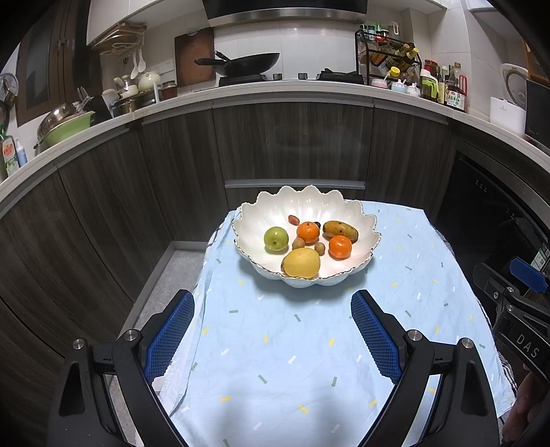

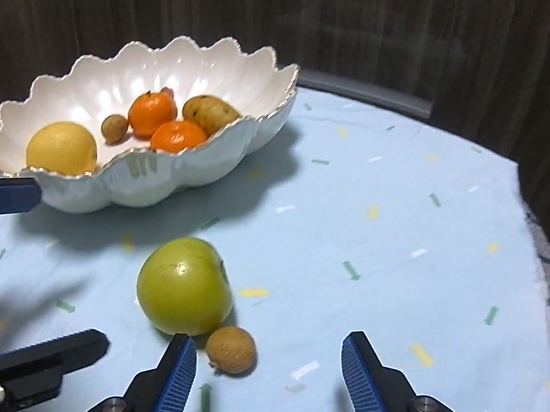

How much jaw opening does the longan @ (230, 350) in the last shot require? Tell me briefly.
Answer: 2.3 centimetres, roughly.
